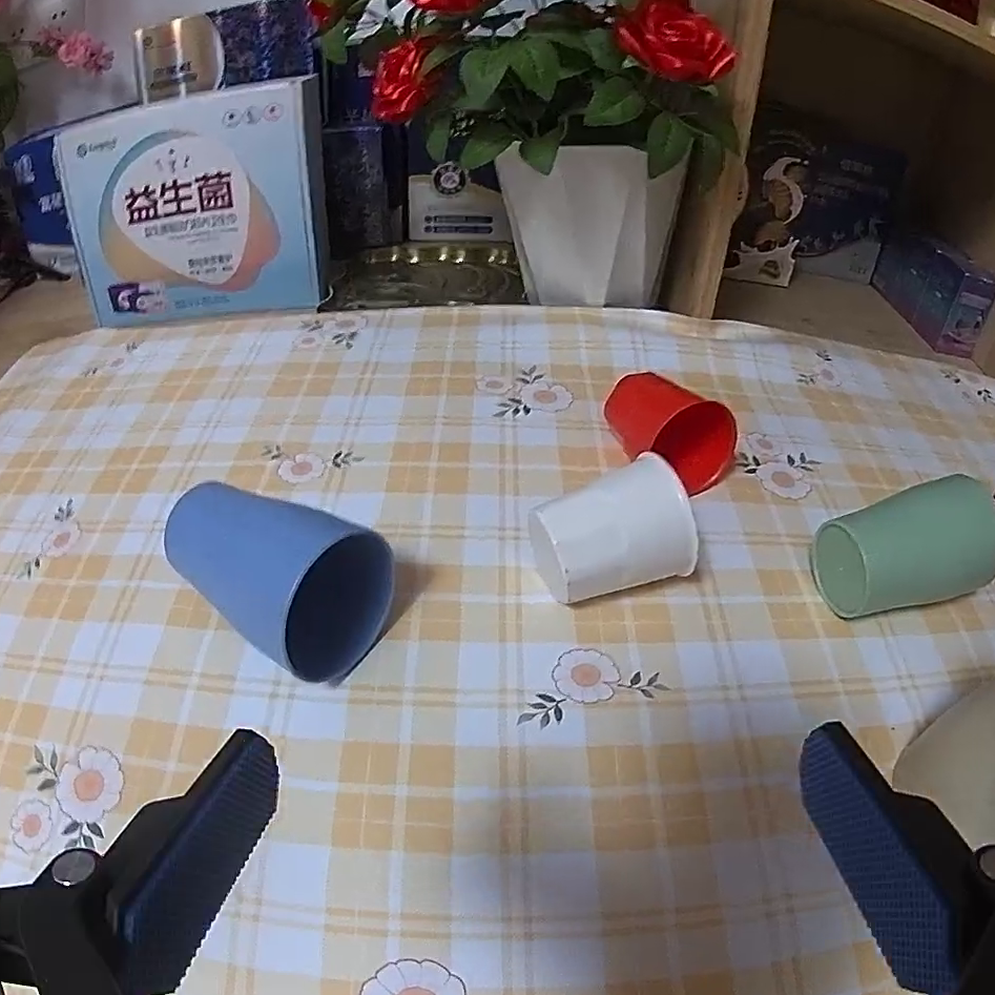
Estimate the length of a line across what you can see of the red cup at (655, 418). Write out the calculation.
True size ≈ 8.7 cm
Opposite edges: (611, 391), (731, 465)
Apparent size = √((731 - 611)² + (465 - 391)²) = 141 px
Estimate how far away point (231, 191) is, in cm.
49.5
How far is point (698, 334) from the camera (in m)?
0.517
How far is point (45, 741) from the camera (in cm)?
23.7
